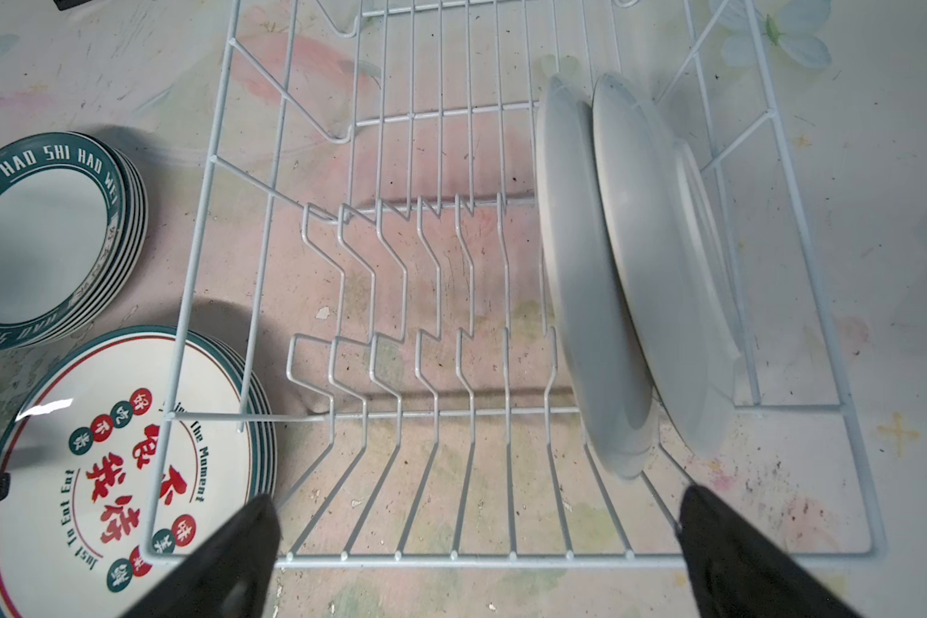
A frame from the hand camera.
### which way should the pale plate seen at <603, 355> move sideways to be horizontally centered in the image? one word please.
Left

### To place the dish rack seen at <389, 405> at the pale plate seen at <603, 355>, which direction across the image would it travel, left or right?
Right

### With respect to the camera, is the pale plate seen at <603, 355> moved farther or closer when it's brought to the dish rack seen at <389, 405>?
Farther

